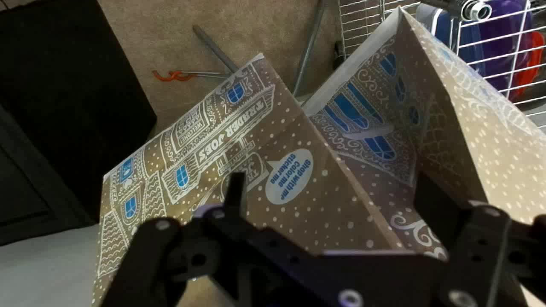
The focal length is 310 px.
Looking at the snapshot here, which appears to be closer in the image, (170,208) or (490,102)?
(490,102)

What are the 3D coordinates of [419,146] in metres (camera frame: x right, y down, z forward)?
(0.135, -0.007, 0.293)

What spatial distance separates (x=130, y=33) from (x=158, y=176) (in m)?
1.20

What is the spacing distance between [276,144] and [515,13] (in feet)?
1.87

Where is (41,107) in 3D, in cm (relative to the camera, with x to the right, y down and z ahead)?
(-65.3, -13.2, 87.7)

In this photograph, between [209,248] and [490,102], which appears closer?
[209,248]

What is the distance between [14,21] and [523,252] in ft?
3.77

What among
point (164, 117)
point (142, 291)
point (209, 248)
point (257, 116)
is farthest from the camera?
point (164, 117)

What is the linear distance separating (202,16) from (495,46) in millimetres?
1095

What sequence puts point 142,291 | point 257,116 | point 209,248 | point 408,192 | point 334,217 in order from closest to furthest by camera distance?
point 142,291
point 209,248
point 334,217
point 408,192
point 257,116

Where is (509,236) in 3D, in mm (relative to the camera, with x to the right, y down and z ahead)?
(82, 28, 109)

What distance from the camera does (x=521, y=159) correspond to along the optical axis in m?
0.23

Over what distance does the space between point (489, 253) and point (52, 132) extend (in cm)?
106.7

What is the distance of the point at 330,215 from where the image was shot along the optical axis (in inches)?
8.70

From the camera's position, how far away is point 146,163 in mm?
428

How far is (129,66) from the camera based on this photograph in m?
1.42

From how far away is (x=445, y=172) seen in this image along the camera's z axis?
24.7cm

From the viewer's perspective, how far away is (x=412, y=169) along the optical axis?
0.947 ft

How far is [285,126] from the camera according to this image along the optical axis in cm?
29.9

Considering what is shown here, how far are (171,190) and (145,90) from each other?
1.28 meters

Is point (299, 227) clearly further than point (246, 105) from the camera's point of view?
No

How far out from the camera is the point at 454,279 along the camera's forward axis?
0.07 m

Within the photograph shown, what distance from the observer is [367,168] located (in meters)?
0.29
